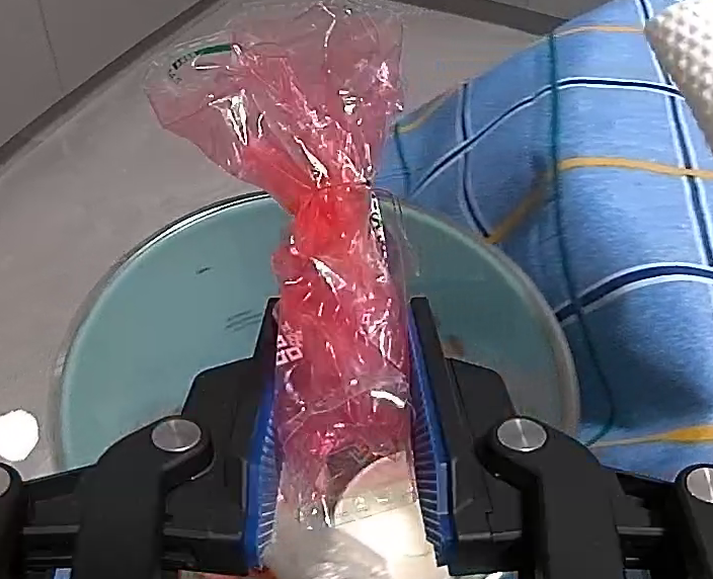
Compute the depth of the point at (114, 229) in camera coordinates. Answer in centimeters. ~113.4 centimeters
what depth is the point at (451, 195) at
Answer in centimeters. ~41.7 centimeters
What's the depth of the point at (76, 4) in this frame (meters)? ~1.167 meters
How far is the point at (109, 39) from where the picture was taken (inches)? ~51.8 inches
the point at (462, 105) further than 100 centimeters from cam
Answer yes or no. no
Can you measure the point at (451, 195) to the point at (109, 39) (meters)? ~1.225 meters
